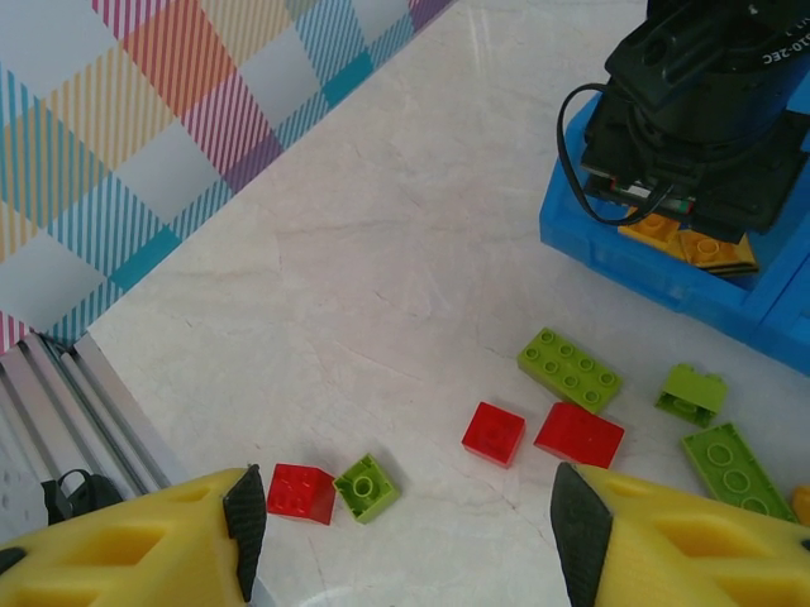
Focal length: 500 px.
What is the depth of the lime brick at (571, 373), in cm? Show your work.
Physical size ≈ 6.1 cm
Endpoints: (529, 345), (609, 399)
Size in pixels = sqrt((609 - 529)^2 + (399 - 345)^2) = 97 px
Depth = focal length * physical size / size in pixels = 500 * 6.1 / 97 = 31.4 cm
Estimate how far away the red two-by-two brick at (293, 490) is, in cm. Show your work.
Physical size ≈ 4.5 cm
Endpoints: (270, 485), (334, 499)
Size in pixels = sqrt((334 - 270)^2 + (499 - 485)^2) = 66 px
Depth = focal length * physical size / size in pixels = 500 * 4.5 / 66 = 34.1 cm
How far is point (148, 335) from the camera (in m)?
0.477
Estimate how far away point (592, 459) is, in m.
0.305
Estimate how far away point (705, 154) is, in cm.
21.3
